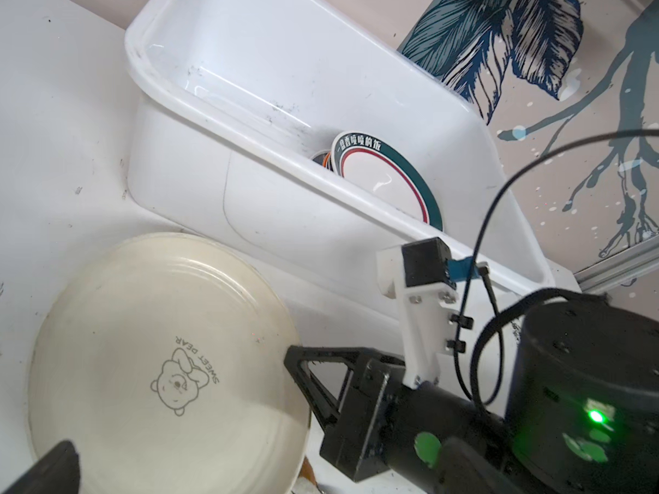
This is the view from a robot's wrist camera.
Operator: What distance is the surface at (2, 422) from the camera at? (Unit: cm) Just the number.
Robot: 19.0
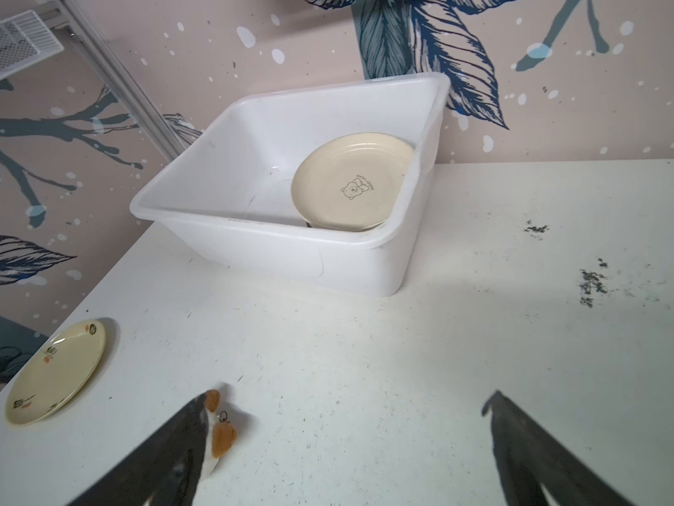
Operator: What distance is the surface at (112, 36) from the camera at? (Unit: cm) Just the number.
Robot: 59.4
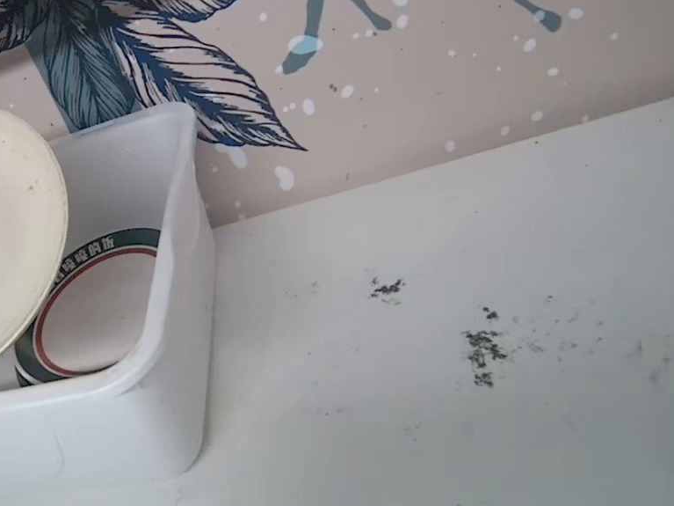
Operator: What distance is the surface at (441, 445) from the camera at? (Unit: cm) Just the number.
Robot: 43.0
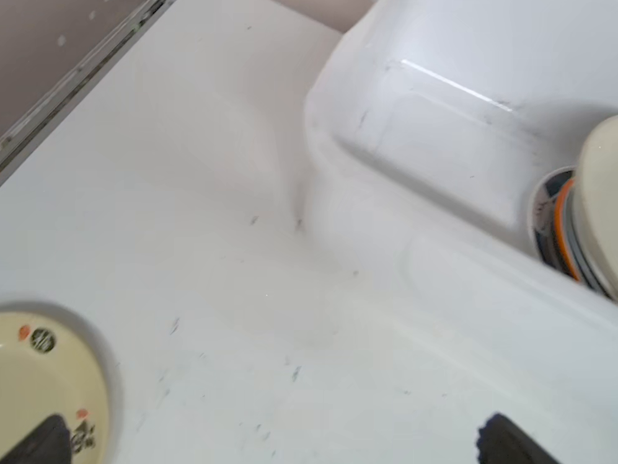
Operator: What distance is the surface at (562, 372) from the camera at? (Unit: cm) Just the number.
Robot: 31.9
